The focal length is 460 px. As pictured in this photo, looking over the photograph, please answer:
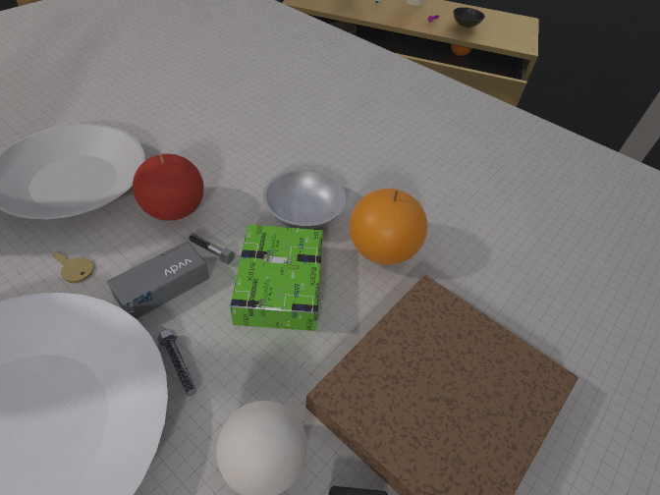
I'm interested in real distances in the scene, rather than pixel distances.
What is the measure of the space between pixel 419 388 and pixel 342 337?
3.07 inches

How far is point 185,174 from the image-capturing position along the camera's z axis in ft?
1.367

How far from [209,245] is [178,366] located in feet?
0.397

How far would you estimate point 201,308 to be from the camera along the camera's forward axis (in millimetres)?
386

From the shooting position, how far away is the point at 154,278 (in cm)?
37.4

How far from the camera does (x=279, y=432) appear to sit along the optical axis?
271 mm

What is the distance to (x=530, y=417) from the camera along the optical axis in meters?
0.322

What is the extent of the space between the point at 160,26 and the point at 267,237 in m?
0.512

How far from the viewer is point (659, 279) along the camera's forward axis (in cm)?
44.9

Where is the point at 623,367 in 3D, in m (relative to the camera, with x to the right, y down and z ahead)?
(0.242, 0.099, 0.381)

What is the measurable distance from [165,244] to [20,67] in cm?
40.1

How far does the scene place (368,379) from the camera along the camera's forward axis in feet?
1.086

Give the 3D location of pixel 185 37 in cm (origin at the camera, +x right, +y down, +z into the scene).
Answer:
(-22.4, -32.4, 70.3)

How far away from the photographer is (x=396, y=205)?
39.3 cm

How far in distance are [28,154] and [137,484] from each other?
0.373 metres

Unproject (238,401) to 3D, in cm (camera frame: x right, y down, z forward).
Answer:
(-6.8, 11.3, 33.7)

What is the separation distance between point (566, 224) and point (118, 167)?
482mm

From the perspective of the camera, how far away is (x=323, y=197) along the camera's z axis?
479 mm
